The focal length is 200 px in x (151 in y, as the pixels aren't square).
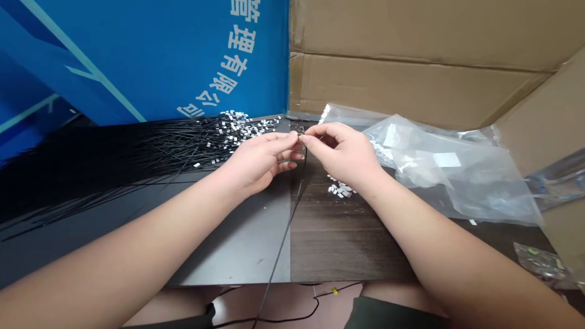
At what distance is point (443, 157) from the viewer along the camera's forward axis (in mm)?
355

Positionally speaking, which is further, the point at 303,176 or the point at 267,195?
the point at 303,176

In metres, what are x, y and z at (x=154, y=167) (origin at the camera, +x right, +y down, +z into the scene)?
(-0.245, 0.008, 0.359)

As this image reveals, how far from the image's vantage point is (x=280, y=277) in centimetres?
22.3

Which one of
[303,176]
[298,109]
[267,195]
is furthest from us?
[298,109]

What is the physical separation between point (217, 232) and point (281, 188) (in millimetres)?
125

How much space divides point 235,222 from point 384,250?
0.692ft

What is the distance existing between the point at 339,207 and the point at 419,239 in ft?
0.385

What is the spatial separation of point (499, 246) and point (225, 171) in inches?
15.65

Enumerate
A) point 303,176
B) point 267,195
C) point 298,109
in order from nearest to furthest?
point 267,195, point 303,176, point 298,109

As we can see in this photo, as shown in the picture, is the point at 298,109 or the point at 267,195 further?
the point at 298,109

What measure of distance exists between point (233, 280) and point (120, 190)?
26.4cm

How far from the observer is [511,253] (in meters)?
0.250

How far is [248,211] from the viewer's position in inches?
11.72

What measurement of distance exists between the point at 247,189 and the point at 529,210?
362mm

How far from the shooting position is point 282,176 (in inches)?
14.05

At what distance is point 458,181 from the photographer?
0.996ft

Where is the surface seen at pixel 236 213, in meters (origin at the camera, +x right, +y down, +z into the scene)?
(-0.085, 0.099, 0.300)

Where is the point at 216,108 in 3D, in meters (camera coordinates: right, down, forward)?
(-0.169, -0.163, 0.454)

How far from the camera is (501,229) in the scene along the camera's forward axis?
0.904 ft

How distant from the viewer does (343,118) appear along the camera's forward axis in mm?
435

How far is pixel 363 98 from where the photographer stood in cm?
43.8
